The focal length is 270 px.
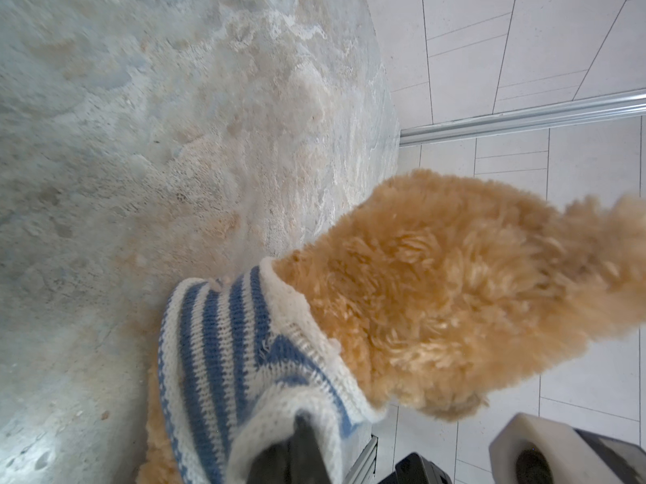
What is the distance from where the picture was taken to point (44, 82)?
0.09 m

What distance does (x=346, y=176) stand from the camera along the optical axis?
0.39m

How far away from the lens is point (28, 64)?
3.44 inches

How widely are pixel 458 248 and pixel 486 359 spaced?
0.115 feet

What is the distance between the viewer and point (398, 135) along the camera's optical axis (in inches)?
28.69

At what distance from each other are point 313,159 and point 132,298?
0.23 meters

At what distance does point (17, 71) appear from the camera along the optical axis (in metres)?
0.09

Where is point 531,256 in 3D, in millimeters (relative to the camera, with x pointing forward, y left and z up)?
(94, -64, -5)

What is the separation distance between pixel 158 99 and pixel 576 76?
0.77 meters

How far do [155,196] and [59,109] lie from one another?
0.05m

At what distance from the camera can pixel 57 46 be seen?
9.6 centimetres

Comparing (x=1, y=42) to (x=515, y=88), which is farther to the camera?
(x=515, y=88)

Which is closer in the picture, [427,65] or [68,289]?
[68,289]

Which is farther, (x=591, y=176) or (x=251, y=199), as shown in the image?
(x=591, y=176)

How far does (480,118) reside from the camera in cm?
72.5

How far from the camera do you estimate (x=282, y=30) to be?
23.8 cm

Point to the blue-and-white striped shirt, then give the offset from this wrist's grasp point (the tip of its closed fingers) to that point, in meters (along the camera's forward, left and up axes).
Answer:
(222, 347), offset (0.004, 0.024, 0.019)

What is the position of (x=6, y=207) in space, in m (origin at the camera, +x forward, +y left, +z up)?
(0.081, 0.111, 0.012)
